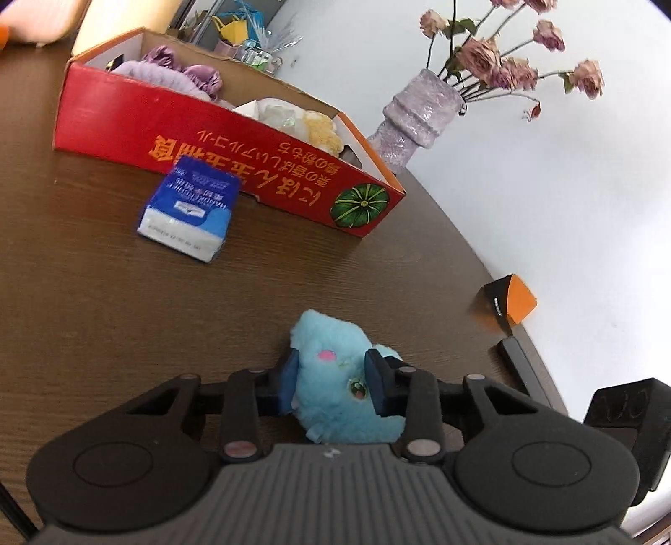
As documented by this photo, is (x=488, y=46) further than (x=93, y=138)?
Yes

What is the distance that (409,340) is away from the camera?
271 millimetres

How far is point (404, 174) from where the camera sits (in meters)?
0.754

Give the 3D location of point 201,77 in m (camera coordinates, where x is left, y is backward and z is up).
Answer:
(0.160, -0.296, 0.246)

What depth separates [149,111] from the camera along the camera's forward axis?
0.163 metres

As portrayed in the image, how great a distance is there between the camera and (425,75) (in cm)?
52.9

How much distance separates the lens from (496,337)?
0.419m

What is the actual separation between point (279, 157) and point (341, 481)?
0.229 m

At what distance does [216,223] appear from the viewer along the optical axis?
0.578 feet

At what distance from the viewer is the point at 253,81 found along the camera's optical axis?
1.159 feet

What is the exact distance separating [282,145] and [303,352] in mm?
159

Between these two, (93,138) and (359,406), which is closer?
(359,406)

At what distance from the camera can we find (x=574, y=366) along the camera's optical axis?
0.481m

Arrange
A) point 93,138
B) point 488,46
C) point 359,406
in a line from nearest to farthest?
point 359,406 < point 93,138 < point 488,46

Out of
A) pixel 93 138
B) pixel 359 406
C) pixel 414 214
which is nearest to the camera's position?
pixel 359 406

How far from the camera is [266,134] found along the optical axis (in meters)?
0.211

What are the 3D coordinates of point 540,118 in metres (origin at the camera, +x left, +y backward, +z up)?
(-0.496, -0.554, 0.389)

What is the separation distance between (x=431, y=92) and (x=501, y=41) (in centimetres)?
43.7

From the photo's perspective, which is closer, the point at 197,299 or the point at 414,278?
the point at 197,299

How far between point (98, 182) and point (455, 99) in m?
0.628

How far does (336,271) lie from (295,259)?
0.041 meters

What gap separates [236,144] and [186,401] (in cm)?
19.2

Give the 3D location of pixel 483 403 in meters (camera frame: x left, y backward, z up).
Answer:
(-0.042, -0.075, -0.034)
